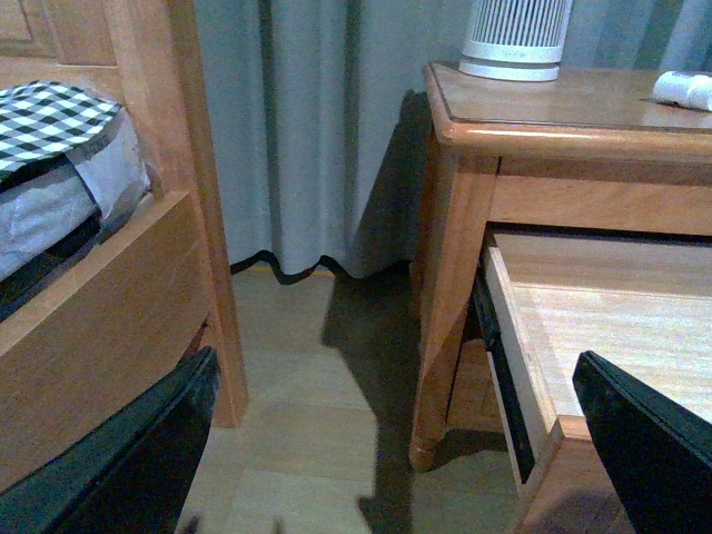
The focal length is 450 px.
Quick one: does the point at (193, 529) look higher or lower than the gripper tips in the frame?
lower
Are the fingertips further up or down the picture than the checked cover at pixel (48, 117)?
down
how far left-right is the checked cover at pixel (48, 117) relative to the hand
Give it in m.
left 0.263 m
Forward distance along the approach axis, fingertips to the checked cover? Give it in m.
about 0.303 m
